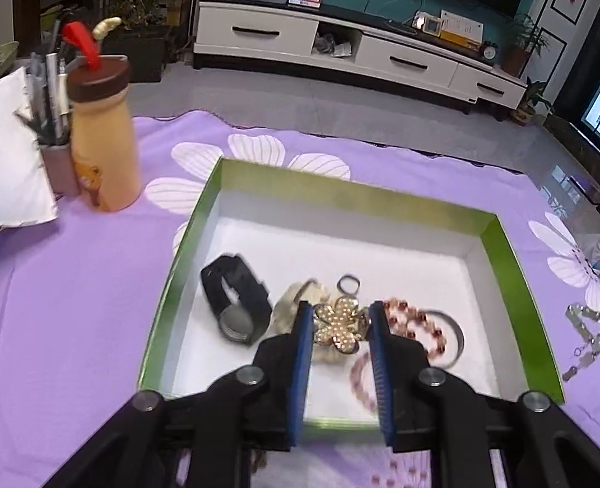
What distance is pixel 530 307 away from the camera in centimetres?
23.6

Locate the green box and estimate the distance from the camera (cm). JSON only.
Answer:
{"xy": [512, 284], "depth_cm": 26.6}

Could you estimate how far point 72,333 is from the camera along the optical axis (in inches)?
8.88

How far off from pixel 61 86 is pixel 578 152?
3025mm

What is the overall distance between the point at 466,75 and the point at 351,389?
2040 mm

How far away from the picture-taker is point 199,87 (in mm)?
1452

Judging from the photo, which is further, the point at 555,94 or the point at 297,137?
the point at 555,94

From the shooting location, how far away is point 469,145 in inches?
64.00

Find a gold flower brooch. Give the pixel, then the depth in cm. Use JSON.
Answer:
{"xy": [335, 326], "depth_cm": 12.3}

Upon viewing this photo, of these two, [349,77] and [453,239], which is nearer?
[453,239]

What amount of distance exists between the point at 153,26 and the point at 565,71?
2.922m

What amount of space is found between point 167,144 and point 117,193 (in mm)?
123

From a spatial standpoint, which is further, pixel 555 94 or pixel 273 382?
pixel 555 94

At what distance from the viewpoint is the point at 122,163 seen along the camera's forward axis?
29.3 centimetres

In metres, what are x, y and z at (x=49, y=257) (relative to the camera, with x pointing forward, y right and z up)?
(0.261, -0.237, -0.017)

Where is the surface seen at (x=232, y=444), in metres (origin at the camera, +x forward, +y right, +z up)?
(0.060, -0.014, -0.040)

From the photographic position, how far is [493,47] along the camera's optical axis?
65.93 inches

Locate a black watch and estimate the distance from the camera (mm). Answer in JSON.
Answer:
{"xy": [235, 296], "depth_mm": 216}

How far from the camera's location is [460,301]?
12.47 inches

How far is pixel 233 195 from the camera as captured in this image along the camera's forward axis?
31.3cm
